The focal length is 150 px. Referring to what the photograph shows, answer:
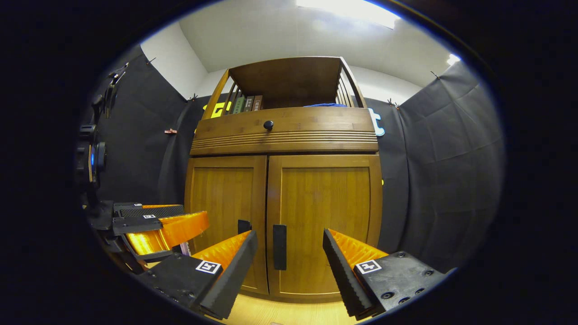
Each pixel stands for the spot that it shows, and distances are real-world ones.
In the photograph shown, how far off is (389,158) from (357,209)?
85.5 cm

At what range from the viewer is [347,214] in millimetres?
295

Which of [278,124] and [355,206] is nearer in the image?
[355,206]

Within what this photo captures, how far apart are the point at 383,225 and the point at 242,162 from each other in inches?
40.51

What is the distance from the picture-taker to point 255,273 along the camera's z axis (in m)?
0.30

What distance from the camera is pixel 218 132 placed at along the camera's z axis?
1.327 feet

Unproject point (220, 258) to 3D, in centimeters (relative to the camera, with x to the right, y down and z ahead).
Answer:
(-5.3, 8.0, 7.9)

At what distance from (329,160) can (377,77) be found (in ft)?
6.21

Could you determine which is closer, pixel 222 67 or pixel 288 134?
pixel 288 134

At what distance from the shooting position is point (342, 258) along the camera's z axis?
81 millimetres

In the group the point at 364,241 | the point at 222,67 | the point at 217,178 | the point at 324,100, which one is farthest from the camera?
the point at 222,67

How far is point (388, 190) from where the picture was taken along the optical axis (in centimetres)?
84.5

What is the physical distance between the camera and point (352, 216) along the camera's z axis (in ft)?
0.96

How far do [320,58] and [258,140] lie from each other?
584mm

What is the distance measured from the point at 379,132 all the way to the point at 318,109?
0.83 metres

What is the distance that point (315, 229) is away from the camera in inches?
11.80

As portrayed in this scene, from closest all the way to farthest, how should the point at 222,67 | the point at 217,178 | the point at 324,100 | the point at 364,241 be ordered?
the point at 364,241
the point at 217,178
the point at 324,100
the point at 222,67

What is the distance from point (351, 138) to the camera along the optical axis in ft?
1.12

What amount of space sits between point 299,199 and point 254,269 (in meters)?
0.27

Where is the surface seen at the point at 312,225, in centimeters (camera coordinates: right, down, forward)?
(5.1, 15.3, 30.4)

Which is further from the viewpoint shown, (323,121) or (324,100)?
(324,100)

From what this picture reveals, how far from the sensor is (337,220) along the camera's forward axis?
29.6cm

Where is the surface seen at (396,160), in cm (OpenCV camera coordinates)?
(80.0, -4.5, 87.7)
